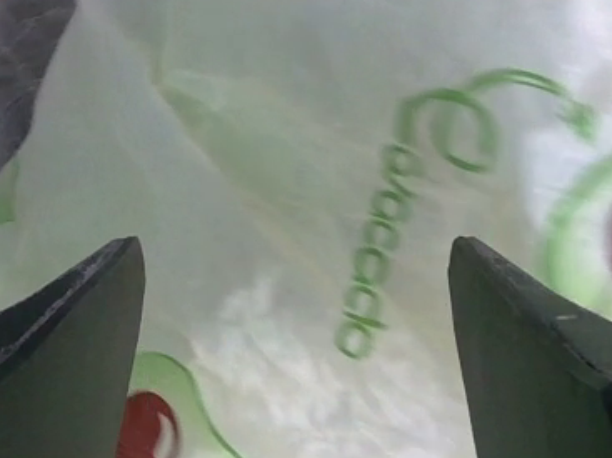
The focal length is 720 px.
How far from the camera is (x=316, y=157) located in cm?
16.0

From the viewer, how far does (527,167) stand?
0.458 ft

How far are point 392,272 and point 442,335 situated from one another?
0.061 ft

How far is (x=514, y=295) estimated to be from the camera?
0.11 metres

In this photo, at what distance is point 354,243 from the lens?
162 millimetres

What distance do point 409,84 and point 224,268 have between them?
61mm

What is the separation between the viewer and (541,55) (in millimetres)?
138

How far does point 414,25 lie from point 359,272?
0.06 meters

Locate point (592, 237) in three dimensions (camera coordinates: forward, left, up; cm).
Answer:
(14.3, -5.7, -0.1)

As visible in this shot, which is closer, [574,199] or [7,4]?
[574,199]

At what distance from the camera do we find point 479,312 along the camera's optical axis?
12.5 centimetres

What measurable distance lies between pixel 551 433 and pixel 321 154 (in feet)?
0.28

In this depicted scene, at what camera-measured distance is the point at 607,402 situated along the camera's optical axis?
0.245ft

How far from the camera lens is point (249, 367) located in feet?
0.57

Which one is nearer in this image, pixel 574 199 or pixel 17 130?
pixel 574 199

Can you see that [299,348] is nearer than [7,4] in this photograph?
Yes

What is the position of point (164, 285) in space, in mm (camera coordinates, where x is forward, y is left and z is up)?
(177, 34, -13)

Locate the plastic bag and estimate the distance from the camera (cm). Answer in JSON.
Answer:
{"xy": [422, 12], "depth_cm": 14.5}
